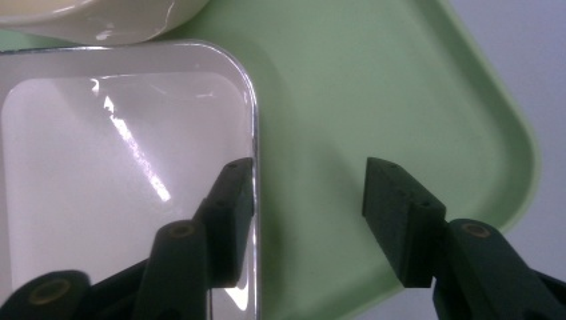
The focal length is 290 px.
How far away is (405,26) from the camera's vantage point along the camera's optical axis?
123 mm

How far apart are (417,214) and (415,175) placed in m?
0.062

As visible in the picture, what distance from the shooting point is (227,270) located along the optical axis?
0.073 metres

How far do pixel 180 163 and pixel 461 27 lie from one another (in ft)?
0.439

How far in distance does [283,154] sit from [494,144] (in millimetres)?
90

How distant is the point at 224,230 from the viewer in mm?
72

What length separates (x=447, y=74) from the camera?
0.400ft

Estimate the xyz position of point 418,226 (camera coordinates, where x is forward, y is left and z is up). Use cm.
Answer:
(7.1, -3.3, -1.6)

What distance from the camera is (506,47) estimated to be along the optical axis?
0.121 metres

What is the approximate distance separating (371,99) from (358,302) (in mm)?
91

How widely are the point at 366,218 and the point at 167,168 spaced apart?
0.313ft

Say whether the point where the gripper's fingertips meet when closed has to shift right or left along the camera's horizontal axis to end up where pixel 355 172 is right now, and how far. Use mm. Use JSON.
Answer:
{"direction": "right", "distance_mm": 24}

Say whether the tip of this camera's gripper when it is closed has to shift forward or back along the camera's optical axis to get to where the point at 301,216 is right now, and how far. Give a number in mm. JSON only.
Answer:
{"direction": "forward", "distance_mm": 22}

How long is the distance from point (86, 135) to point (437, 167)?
0.168m

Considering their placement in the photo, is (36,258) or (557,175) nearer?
(557,175)

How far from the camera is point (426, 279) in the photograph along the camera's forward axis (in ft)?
0.241

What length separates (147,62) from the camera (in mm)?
138

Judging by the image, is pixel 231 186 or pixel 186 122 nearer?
pixel 231 186

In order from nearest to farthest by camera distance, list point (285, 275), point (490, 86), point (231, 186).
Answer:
point (231, 186) < point (490, 86) < point (285, 275)

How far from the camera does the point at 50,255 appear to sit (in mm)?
152

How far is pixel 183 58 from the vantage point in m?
0.135

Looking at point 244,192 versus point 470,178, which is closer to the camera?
point 244,192

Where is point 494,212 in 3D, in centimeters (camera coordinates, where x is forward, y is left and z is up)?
(12.0, -8.9, -2.1)

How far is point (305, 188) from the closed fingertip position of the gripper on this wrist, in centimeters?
2.1

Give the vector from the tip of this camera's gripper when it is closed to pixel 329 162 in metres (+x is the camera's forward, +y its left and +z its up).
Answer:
(0.018, -0.012, 0.008)

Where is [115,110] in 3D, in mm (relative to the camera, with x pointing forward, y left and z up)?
(142, 82, 25)

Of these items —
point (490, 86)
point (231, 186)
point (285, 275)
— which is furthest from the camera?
point (285, 275)
